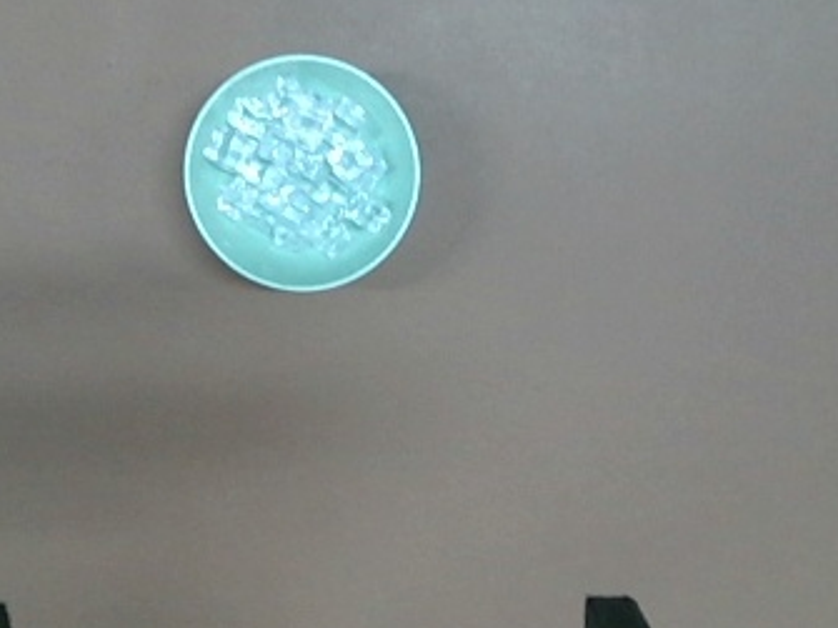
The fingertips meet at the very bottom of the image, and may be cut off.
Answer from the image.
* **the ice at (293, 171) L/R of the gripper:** Left
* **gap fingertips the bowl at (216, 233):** 0.42 metres
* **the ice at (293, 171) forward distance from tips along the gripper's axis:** 0.43 metres
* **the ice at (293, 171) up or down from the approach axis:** Up
